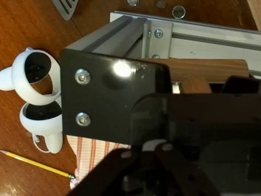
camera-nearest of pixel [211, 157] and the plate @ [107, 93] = pixel [211, 157]
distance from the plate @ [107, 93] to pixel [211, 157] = 12cm
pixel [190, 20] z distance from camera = 45cm
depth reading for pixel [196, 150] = 13cm
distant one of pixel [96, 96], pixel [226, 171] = pixel [96, 96]
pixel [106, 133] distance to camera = 25cm
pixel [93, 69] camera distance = 23cm
